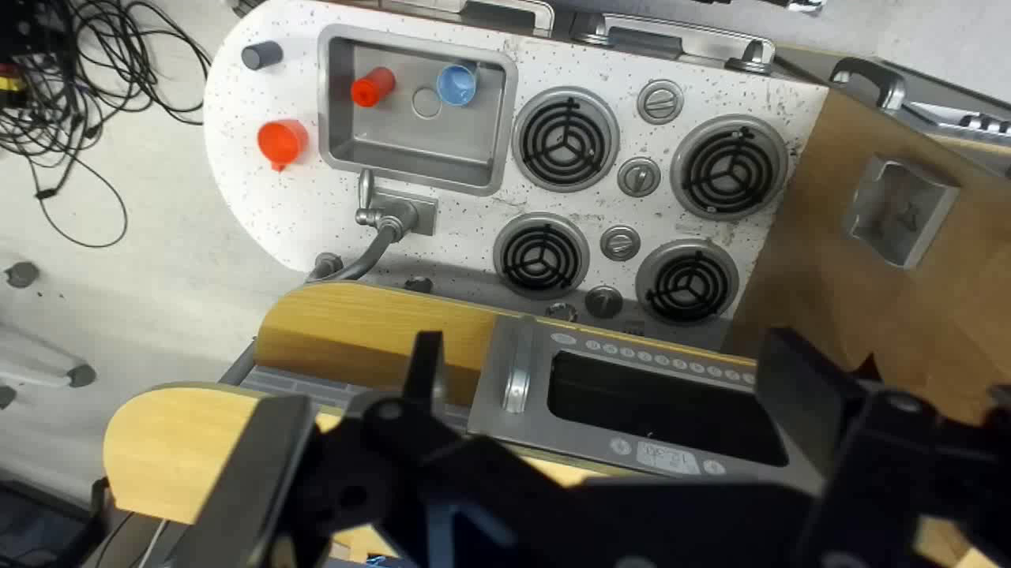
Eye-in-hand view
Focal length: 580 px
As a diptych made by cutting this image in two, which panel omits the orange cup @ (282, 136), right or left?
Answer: right
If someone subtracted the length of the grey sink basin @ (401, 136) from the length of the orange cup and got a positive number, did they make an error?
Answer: yes
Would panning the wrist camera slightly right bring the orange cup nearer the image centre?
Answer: no
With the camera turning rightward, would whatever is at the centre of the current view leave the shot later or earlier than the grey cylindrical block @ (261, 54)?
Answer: later
